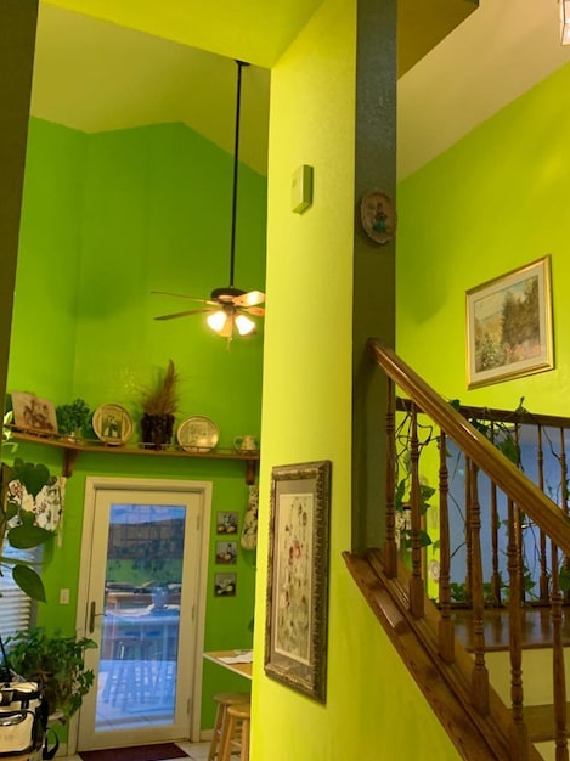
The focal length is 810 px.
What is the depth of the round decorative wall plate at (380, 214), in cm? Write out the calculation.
Edges: (378, 190), (378, 245)
Actual size: about 20.6 cm
Size in pixels = 245 - 190 = 55 px
Distance from the camera = focal length * actual size / size in pixels = 810 * 20.6 / 55 = 303.4 cm
